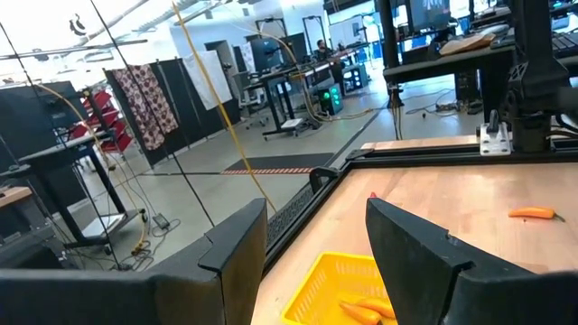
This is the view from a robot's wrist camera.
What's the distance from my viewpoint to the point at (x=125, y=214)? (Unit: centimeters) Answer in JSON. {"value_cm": 283}
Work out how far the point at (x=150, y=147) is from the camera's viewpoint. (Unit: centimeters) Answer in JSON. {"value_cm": 477}
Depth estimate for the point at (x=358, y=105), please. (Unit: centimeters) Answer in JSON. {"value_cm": 496}
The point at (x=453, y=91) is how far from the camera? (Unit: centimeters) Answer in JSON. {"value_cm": 407}
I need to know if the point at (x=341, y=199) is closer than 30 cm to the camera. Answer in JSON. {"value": false}
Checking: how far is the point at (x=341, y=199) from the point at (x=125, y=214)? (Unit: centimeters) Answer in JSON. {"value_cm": 283}
